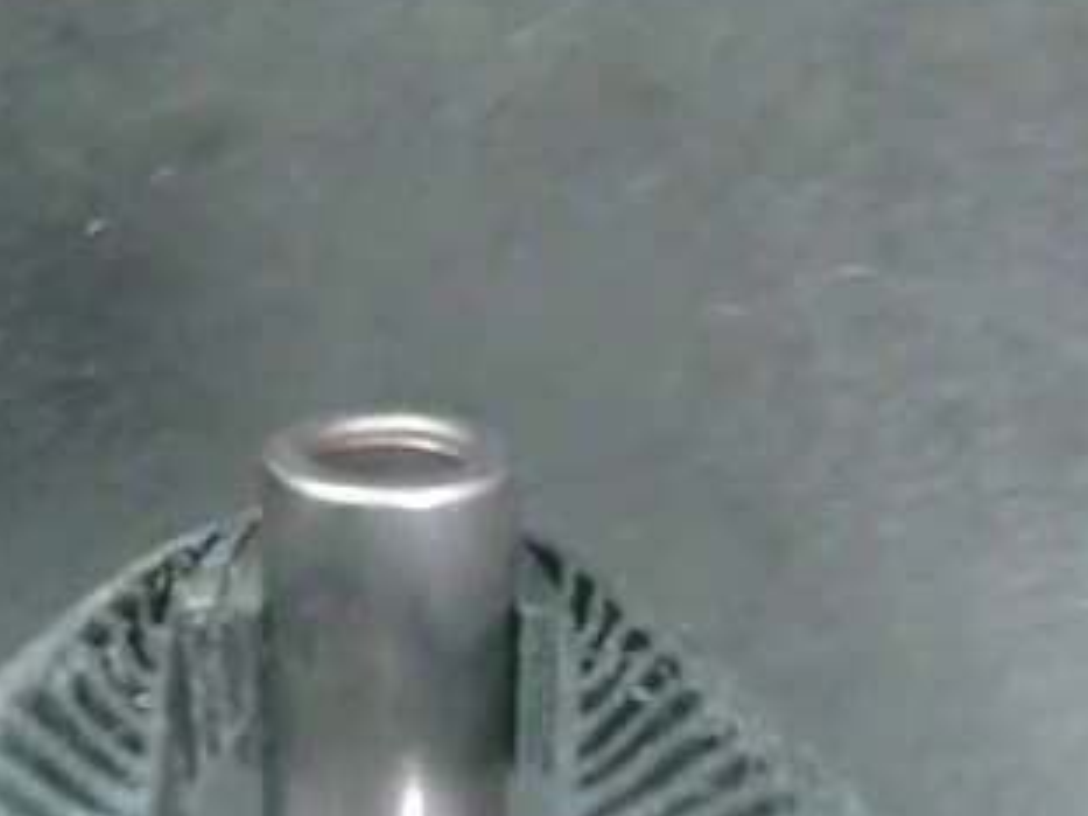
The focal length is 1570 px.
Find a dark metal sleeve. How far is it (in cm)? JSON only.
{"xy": [386, 712], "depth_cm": 11.8}
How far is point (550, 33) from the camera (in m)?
0.20
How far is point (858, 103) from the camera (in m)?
0.19
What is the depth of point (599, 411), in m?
0.19
